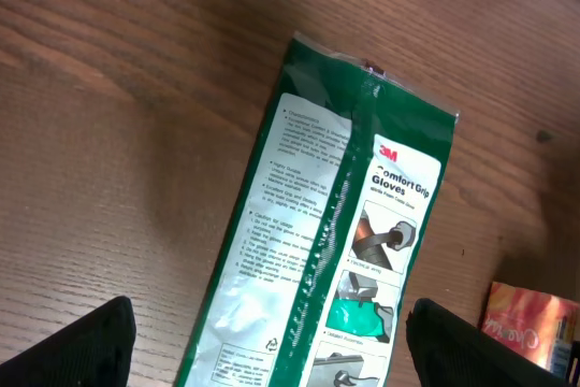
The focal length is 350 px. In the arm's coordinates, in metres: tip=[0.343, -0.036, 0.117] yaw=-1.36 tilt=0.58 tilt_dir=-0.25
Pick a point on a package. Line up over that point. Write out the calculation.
Package: at (295, 327)
Where the gripper would land: (209, 258)
Gap right in the picture ~ 0.052 m
Gap up in the picture ~ -0.042 m
Picture right, in the arm's axes = (cos(yaw), sin(yaw)) = (cos(-1.36), sin(-1.36)) = (0.209, -0.978)
Picture up, in the arm's axes = (-sin(yaw), cos(yaw)) = (0.978, 0.209)
Move = gap right * picture right + gap up * picture up = 0.052 * (0.209, -0.978) + (-0.042) * (0.978, 0.209) = (-0.030, -0.060) m
New position = tip + move = (0.343, -0.036) + (-0.030, -0.060) = (0.313, -0.096) m
Length of the move = sqrt((-0.030)**2 + (-0.060)**2) = 0.067 m
Already lined up (within 0.02 m)? 0.067 >= 0.02, so no
